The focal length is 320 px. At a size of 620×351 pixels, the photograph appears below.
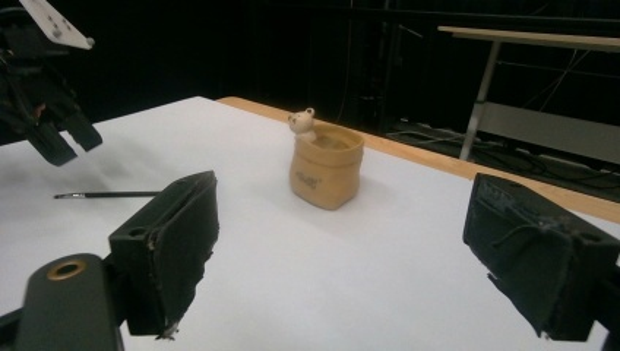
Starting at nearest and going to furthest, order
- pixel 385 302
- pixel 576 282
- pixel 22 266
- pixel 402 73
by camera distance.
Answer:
pixel 576 282
pixel 385 302
pixel 22 266
pixel 402 73

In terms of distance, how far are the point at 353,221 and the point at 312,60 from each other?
1.449m

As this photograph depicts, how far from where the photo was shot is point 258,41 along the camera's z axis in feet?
5.063

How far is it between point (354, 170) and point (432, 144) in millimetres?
1854

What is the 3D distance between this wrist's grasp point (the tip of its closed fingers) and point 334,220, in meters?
0.241

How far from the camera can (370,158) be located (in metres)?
0.478

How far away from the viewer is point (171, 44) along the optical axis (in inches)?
48.87

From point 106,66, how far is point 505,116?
1.675 m

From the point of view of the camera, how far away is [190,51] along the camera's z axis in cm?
132.8

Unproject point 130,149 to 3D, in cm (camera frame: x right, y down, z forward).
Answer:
(-27.2, -4.1, 48.4)

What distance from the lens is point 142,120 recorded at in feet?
1.940

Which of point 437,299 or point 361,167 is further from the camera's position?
point 361,167

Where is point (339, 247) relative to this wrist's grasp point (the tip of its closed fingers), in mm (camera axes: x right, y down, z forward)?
(22, 62, 199)

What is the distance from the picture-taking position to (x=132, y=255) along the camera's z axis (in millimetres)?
62

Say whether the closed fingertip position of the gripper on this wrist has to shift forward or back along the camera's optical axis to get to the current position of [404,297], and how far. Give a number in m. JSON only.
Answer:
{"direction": "forward", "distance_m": 0.150}

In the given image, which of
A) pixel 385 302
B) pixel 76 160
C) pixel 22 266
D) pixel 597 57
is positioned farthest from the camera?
pixel 597 57

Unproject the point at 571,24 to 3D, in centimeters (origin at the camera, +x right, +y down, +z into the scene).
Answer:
(68.1, -39.5, 81.9)

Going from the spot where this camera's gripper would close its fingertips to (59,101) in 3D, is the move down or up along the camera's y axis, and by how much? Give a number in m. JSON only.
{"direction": "up", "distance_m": 0.087}

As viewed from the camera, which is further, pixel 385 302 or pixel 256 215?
pixel 256 215

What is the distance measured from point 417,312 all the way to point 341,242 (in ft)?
0.318

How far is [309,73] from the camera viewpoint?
168.7 cm

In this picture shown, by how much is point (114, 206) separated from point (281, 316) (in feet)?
0.798

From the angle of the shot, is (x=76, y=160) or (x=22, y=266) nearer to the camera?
(x=22, y=266)

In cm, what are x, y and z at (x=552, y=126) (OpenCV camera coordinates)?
(106.9, -21.9, 138.2)

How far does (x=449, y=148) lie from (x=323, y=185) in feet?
6.115

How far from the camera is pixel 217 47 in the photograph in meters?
1.444

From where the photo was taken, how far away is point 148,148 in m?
0.492
